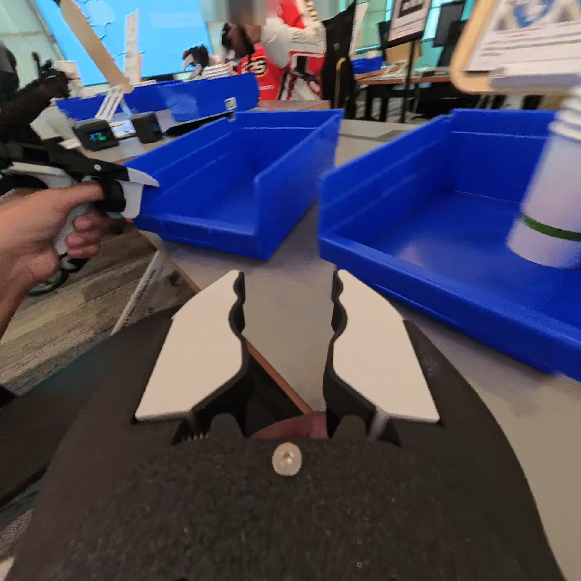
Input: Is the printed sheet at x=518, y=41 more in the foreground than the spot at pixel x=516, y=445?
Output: no
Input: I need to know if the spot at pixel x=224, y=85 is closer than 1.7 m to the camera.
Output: yes
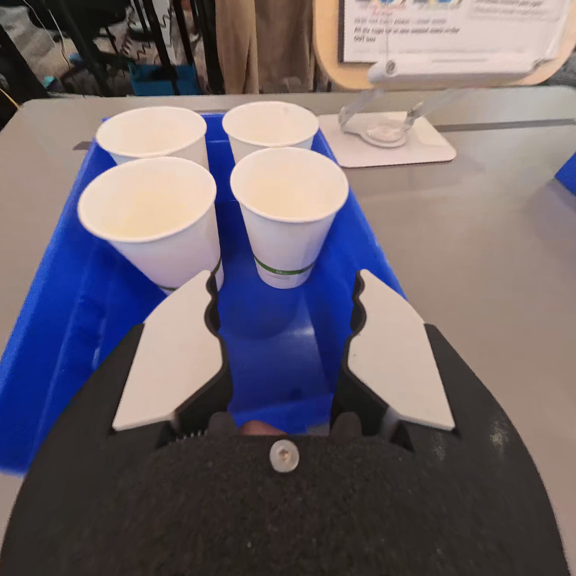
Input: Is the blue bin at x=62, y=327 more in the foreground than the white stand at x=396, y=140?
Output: yes
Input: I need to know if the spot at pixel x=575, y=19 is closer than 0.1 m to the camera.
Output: no
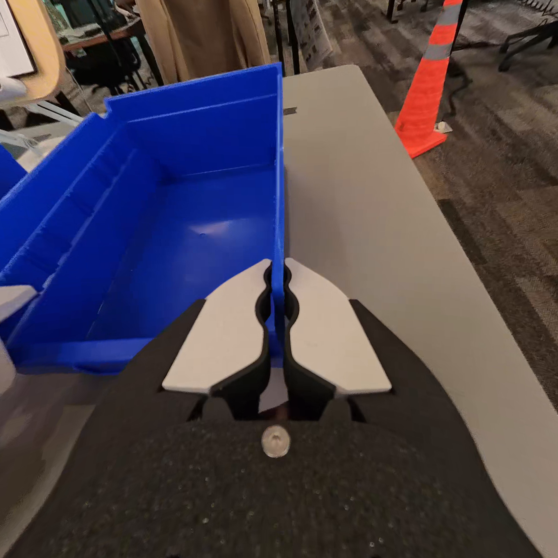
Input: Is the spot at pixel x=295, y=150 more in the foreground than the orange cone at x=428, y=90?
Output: yes
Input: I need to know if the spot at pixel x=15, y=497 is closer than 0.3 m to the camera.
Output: yes
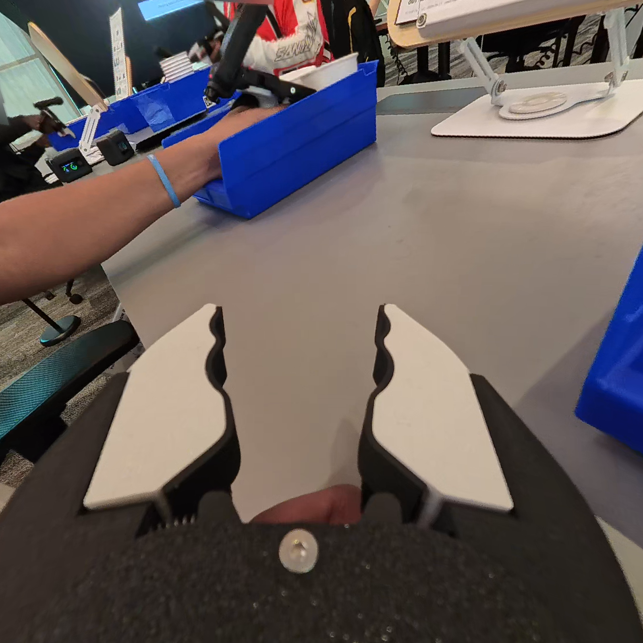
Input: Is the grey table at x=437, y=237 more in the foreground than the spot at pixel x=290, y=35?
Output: yes
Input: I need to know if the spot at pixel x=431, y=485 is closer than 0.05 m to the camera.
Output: no
